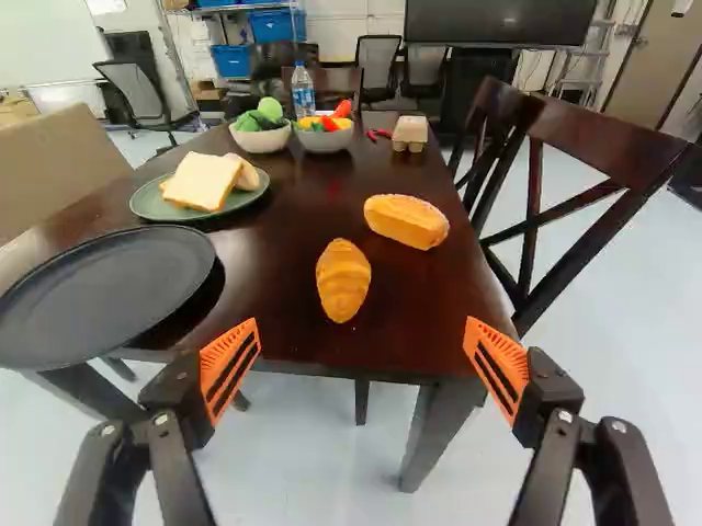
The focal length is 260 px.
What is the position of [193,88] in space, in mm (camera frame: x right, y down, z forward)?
(-2131, -2364, 3274)

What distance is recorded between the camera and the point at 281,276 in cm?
35.2

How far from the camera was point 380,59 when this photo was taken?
257.3 cm

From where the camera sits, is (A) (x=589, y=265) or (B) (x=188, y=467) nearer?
(B) (x=188, y=467)

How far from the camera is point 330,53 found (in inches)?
124.54

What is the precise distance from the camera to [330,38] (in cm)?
308.0

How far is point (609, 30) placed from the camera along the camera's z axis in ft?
9.425

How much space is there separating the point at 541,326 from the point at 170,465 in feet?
4.444

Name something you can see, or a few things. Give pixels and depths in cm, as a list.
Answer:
- green plate (153,201): 50.3 cm
- empty dark round plate (105,293): 32.6 cm
- golden croissant (343,279): 29.4 cm
- bread loaf (407,220): 37.3 cm
- bottle (303,91): 71.9 cm
- dark table (284,246): 40.5 cm

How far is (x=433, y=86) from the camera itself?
10.191 feet

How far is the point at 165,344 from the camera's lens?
0.274m

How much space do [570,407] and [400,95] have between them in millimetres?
3864

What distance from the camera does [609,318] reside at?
1.158m

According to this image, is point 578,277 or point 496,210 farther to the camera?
point 496,210

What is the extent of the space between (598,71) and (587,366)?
4.130 meters

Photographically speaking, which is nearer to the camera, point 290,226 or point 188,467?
point 188,467

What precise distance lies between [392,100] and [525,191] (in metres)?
2.034

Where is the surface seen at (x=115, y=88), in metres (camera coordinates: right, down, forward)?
(-2.111, -1.600, 2.170)
